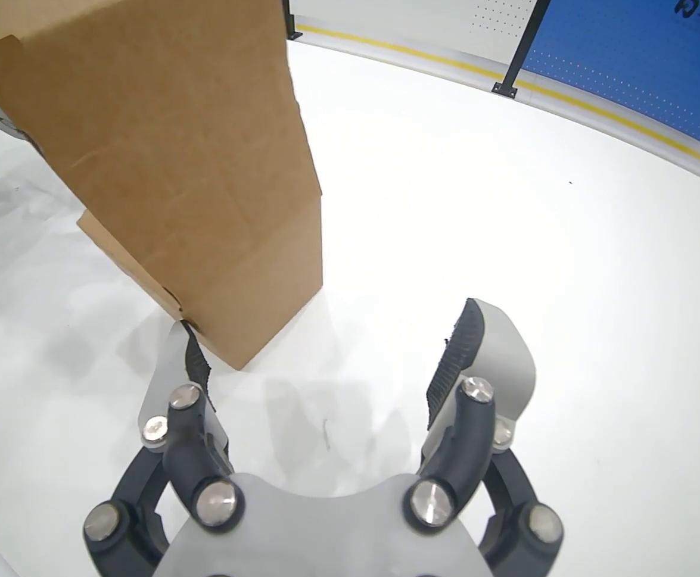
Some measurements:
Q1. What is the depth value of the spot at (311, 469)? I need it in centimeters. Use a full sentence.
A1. The depth of the spot at (311, 469) is 15.6 cm.

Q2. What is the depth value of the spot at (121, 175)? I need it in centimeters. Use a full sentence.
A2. The depth of the spot at (121, 175) is 7.5 cm.

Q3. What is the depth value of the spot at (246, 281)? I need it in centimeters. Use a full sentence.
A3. The depth of the spot at (246, 281) is 13.9 cm.

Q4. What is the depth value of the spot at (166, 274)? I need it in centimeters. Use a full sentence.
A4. The depth of the spot at (166, 274) is 10.2 cm.

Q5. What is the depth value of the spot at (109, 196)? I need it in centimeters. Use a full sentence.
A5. The depth of the spot at (109, 196) is 7.5 cm.

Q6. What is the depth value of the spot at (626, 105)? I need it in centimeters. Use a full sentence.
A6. The depth of the spot at (626, 105) is 153.5 cm.

